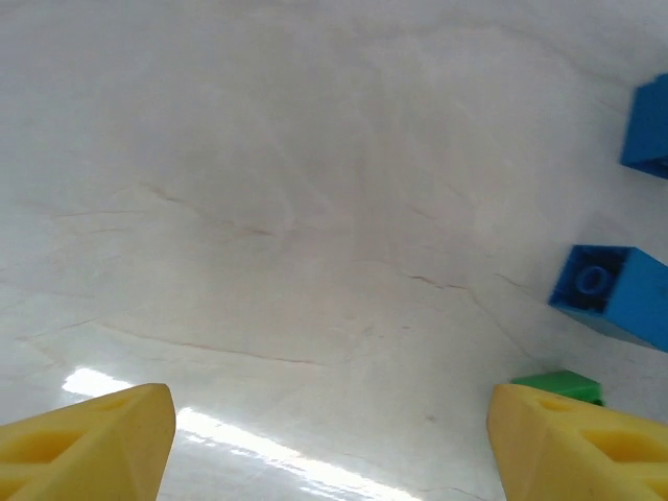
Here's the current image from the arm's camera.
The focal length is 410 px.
Tell me the horizontal and vertical moves to align the end effector with the blue lego at [645, 145].
Right 14.5 centimeters, up 3.5 centimeters.
How far do the fingertips need to slide left or right to match up with the green lego at [567, 383]?
Right 10.7 centimeters.
How far in front of the end effector tip, along its axis, is the blue lego at [645, 145]?
12.0 centimeters.
Robot self-check: advance 4.2 centimeters in gripper direction; still short of the green lego at [567, 383]? True or false?
True.
